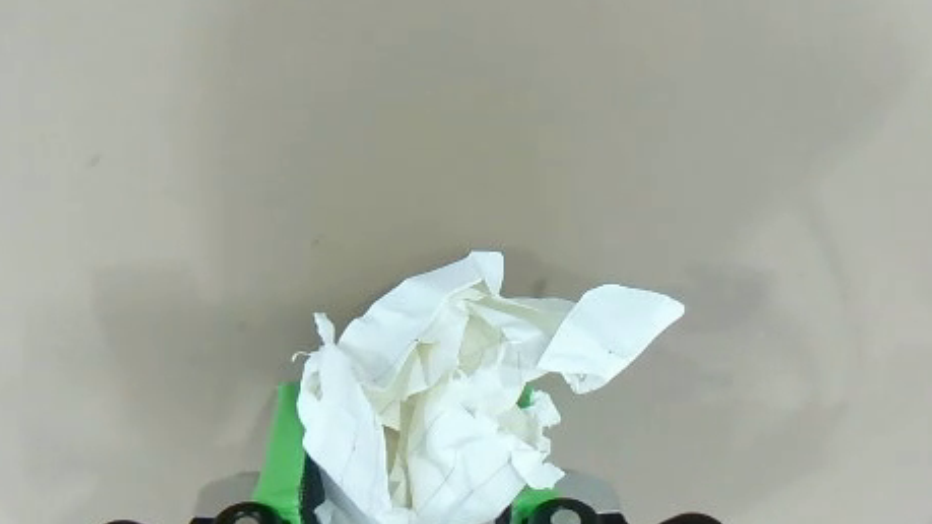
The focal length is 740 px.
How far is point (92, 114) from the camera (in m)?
0.12
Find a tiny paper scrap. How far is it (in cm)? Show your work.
Pixel: (421, 413)
Opposite edges: (309, 455), (683, 307)
Size in pixels = sqrt((683 - 309)^2 + (455 - 307)^2) = 402 px
Real size: about 7.5 cm
Depth = focal length * real size / size in pixels = 740 * 7.5 / 402 = 13.8 cm
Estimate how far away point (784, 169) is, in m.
0.13
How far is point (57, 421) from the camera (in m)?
0.17
